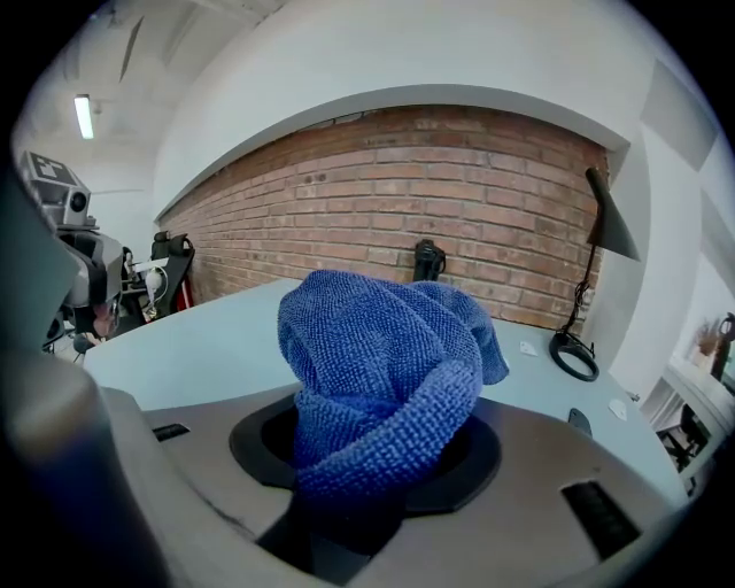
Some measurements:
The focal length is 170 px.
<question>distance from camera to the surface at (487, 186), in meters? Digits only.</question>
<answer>0.416</answer>
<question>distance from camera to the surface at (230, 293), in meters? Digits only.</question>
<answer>1.092</answer>
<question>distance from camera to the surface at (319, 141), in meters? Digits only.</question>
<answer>0.568</answer>
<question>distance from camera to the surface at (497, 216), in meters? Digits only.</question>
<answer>0.429</answer>
